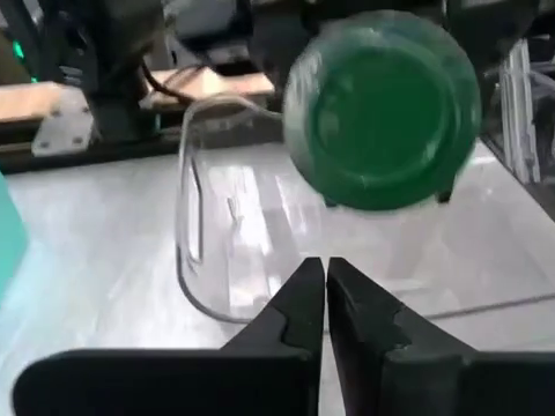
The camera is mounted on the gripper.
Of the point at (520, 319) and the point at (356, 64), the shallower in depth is the point at (356, 64).
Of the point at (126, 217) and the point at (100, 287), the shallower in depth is the point at (100, 287).
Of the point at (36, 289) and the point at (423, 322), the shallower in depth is the point at (423, 322).
